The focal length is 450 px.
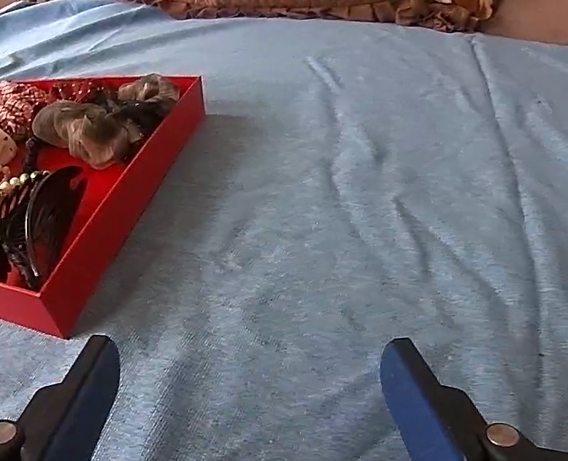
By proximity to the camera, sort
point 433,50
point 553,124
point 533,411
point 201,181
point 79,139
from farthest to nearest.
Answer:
point 433,50 → point 553,124 → point 201,181 → point 79,139 → point 533,411

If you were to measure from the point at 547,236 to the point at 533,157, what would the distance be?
0.092 m

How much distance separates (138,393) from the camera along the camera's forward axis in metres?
0.183

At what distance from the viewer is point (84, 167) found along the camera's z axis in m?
0.303

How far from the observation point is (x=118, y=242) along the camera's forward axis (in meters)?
0.250

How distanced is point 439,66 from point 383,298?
1.033ft

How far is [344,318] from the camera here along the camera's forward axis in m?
0.216

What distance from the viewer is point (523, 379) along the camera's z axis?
18.2cm

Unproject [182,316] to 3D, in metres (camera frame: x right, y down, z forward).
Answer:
(-0.050, 0.043, 0.217)

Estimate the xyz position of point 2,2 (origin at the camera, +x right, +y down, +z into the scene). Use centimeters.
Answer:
(-81.7, -67.7, 100.4)

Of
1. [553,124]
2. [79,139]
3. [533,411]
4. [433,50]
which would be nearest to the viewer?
[533,411]

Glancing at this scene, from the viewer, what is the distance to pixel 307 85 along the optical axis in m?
0.401

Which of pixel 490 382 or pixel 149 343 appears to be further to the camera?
pixel 149 343

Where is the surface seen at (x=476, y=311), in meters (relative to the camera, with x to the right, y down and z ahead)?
(0.100, 0.042, 0.216)

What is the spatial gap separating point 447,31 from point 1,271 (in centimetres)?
57.2

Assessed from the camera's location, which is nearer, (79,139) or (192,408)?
(192,408)

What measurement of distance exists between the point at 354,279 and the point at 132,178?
143mm

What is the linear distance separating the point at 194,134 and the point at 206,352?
20.2 centimetres

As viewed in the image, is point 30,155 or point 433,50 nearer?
point 30,155

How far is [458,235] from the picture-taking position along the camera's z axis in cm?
25.7

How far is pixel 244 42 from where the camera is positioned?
0.495 m

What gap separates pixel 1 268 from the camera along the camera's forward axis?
0.212m

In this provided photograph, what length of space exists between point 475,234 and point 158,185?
0.210 meters
